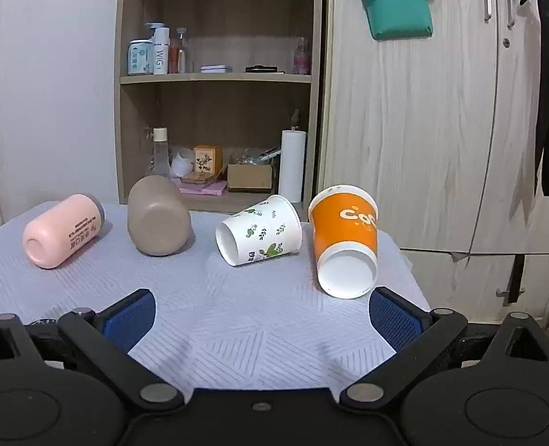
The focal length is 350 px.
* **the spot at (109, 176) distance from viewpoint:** 1228 mm
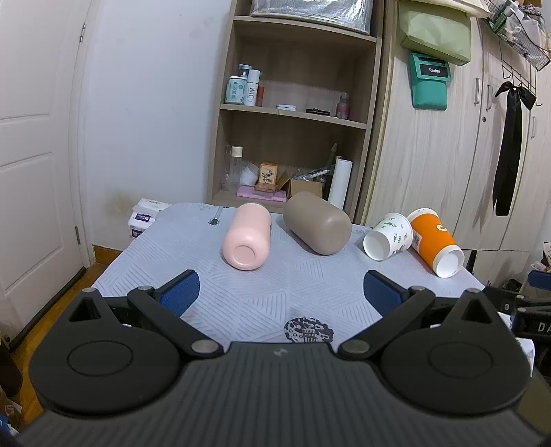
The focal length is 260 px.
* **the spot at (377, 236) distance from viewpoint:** 398 mm
